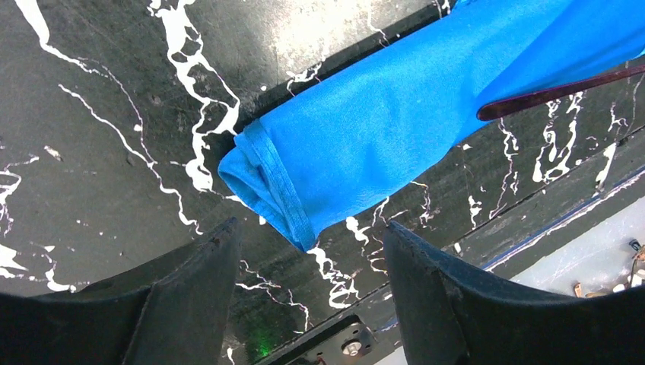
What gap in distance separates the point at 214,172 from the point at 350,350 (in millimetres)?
260

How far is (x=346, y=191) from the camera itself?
0.19m

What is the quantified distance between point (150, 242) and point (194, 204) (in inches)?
1.35

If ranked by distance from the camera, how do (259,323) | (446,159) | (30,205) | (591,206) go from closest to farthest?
(30,205)
(446,159)
(259,323)
(591,206)

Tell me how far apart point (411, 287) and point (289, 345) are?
0.752ft

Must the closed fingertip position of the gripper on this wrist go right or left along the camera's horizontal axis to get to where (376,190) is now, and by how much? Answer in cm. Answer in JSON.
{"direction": "right", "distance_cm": 3.8}

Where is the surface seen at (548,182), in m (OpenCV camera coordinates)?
(0.210, -0.003, 0.294)

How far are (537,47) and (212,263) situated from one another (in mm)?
202

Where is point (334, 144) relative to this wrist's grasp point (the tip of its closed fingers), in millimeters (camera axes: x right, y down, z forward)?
(11, -38, 18)

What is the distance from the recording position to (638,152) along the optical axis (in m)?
0.32

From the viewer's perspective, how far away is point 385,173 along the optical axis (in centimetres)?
19.3

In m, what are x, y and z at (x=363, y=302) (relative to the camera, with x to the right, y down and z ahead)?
(0.043, 0.107, 0.300)

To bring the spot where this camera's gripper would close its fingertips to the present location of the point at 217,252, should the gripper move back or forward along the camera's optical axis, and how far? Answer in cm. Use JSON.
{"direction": "back", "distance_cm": 3.7}

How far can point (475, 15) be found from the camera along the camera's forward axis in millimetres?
157

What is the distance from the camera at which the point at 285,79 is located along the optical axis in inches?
6.39

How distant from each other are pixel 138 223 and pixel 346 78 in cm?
13.4

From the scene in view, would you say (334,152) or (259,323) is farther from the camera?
(259,323)

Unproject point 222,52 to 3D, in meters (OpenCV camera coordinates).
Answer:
(-0.042, -0.059, 0.146)

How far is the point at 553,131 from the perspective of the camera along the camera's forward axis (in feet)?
0.84

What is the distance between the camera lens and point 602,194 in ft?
1.12

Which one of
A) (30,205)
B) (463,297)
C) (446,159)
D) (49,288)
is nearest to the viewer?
(463,297)

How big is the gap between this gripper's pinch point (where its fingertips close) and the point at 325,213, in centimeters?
4.3

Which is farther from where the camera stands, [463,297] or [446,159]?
[446,159]

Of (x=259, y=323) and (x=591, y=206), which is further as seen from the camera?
(x=591, y=206)

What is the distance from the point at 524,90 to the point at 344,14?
126mm

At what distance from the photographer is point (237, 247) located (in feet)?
0.47

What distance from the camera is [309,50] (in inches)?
6.23
